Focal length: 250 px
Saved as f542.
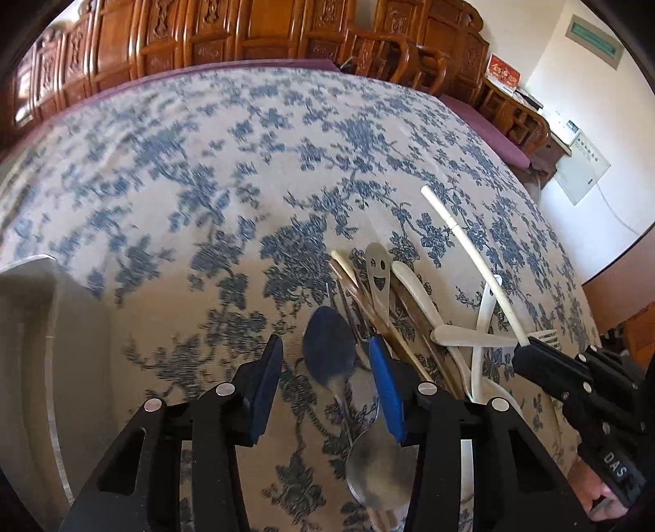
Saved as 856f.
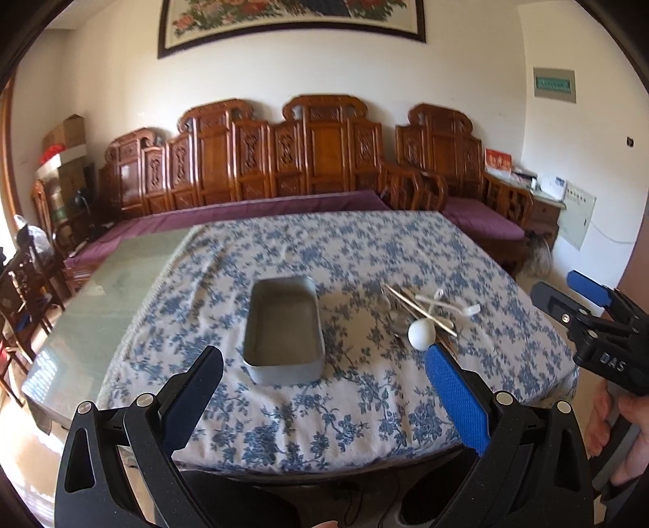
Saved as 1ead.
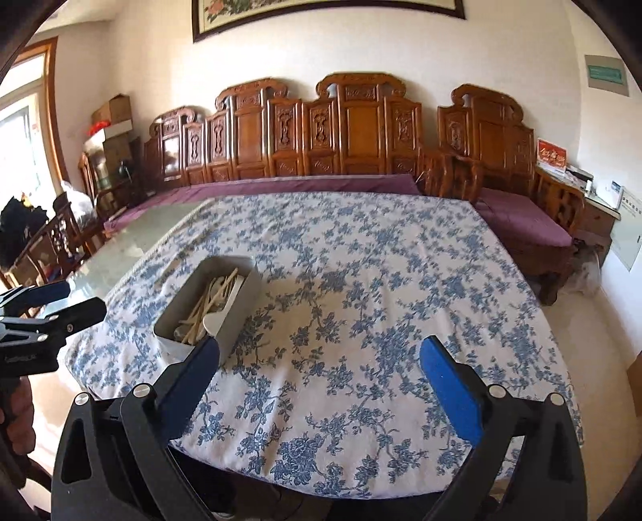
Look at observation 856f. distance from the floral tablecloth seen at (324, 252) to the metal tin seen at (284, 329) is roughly 29.1 cm
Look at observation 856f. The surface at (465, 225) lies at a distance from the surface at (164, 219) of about 170.7 cm.
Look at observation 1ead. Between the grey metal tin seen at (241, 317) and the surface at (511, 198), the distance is 145.3 cm.
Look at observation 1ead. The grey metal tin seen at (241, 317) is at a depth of 37.7 cm.
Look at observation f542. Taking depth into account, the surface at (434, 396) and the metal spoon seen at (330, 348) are 7.5 cm apart.
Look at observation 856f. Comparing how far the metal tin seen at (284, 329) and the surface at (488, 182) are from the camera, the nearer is the metal tin seen at (284, 329).
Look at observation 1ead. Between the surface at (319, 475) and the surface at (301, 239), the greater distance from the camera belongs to the surface at (301, 239).
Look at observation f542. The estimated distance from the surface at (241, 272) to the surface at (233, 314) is 2.8 cm.
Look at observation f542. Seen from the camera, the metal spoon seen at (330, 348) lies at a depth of 13.9 cm.
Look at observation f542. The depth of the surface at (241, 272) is 15.0 cm.
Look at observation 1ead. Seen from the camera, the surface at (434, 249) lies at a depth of 52.2 cm.
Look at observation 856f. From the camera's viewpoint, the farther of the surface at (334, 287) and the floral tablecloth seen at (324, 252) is the floral tablecloth seen at (324, 252).
